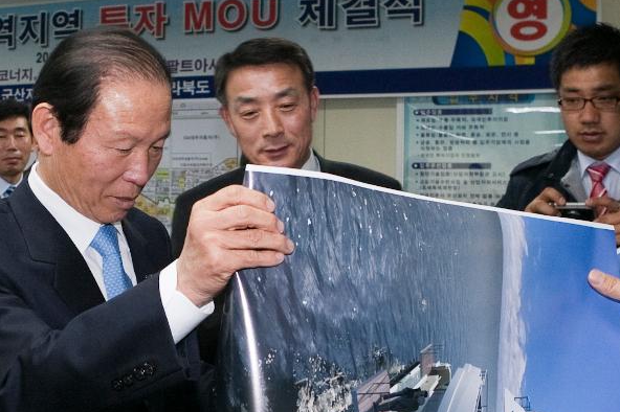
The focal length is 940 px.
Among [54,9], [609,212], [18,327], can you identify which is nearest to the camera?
[18,327]

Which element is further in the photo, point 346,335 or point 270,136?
point 270,136

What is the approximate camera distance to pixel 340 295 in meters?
1.19

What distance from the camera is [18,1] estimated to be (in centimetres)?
672

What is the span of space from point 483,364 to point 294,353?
0.25m

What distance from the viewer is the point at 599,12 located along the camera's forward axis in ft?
18.2

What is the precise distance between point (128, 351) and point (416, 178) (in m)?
4.76

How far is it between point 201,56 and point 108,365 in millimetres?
5197

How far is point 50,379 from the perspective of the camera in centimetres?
129

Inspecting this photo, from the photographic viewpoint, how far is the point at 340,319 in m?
1.18

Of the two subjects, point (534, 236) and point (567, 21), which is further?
point (567, 21)

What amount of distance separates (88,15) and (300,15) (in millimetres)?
1619

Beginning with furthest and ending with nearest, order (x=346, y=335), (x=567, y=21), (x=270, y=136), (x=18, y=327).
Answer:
(x=567, y=21), (x=270, y=136), (x=18, y=327), (x=346, y=335)

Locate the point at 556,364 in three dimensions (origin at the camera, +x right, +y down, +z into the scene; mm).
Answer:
(323, 210, 1256)

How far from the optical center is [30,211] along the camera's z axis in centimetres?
166

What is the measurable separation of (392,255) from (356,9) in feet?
16.1

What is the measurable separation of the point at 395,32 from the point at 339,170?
2.97m

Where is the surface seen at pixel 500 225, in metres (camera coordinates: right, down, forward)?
(0.25, 0.03, 1.28)

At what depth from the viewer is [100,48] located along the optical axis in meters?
1.71

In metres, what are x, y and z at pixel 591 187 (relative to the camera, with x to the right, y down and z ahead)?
(0.91, -0.06, 3.15)

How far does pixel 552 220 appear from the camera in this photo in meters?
1.31

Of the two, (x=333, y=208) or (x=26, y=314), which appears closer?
(x=333, y=208)

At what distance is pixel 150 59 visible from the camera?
1745 millimetres
